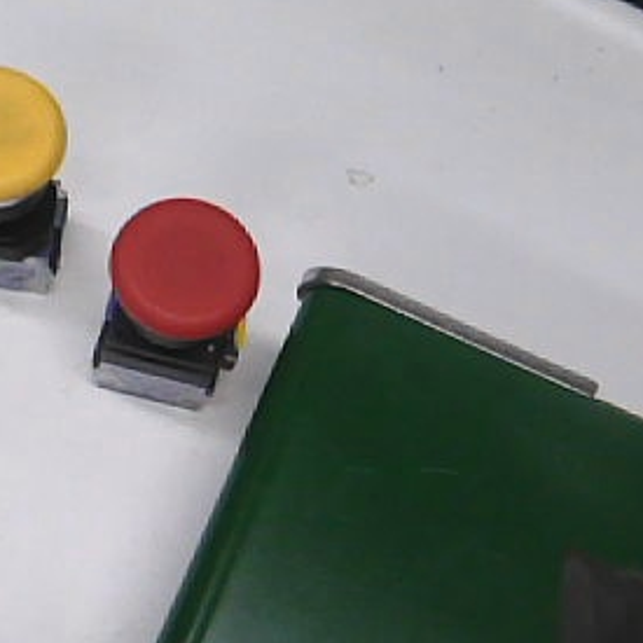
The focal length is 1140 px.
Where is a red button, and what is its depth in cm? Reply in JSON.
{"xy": [183, 256], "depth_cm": 28.7}
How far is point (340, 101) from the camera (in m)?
0.395
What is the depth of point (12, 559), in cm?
33.1
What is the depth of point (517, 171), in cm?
39.9
